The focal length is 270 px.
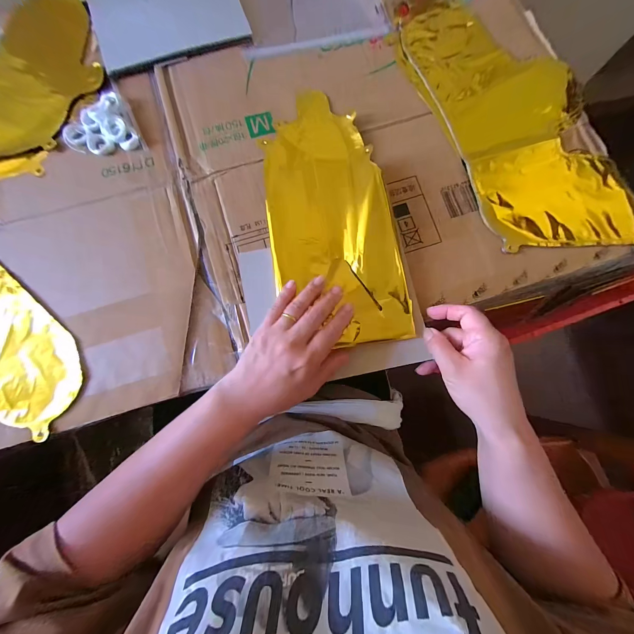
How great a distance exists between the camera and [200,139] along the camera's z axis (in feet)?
1.12

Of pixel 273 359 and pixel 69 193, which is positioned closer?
pixel 273 359

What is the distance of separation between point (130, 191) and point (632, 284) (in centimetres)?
94.0

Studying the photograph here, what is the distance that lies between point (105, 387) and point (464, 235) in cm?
44.2

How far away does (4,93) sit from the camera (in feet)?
1.21

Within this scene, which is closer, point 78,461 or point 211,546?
point 211,546

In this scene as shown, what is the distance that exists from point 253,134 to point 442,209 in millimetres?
253

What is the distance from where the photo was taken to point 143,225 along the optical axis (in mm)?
322

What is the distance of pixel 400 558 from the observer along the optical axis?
18.9 cm

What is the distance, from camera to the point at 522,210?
1.081ft

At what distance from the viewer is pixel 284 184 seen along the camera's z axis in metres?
0.32

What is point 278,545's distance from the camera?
19.0cm

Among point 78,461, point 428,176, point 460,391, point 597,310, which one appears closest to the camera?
point 460,391

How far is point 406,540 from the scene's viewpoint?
0.684ft

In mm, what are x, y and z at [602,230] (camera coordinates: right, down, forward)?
(344, -104, 326)

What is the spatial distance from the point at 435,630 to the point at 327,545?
7.5cm

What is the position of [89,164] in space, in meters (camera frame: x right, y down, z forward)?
(-0.282, -0.188, 0.335)

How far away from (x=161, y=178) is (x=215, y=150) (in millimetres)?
75

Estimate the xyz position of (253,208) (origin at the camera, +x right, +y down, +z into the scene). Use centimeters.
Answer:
(-7.6, -13.0, 32.6)

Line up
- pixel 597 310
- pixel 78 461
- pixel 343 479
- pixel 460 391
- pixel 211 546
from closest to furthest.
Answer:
pixel 211 546 → pixel 460 391 → pixel 343 479 → pixel 78 461 → pixel 597 310

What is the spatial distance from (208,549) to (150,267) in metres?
0.28

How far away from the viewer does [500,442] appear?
241 millimetres

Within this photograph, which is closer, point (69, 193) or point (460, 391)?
point (460, 391)
